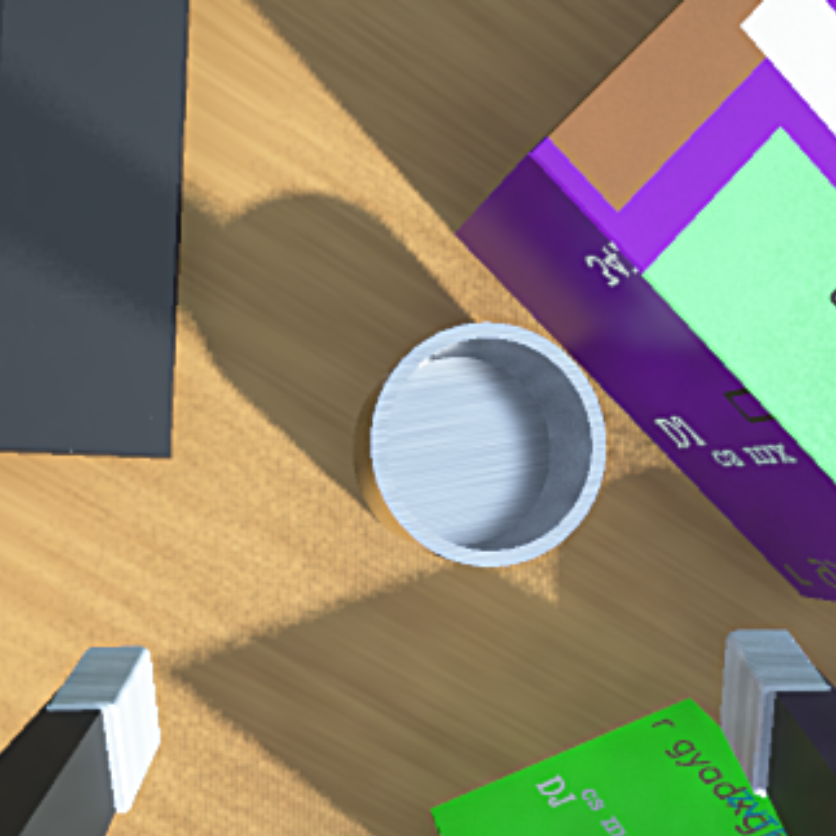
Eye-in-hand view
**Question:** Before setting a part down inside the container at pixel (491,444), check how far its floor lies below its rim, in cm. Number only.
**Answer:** 2

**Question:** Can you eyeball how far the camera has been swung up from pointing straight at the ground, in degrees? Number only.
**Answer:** 13

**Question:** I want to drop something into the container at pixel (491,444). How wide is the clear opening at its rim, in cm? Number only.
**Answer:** 4

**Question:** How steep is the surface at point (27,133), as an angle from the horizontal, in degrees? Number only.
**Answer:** 0

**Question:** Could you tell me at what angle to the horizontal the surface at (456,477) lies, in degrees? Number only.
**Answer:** 0

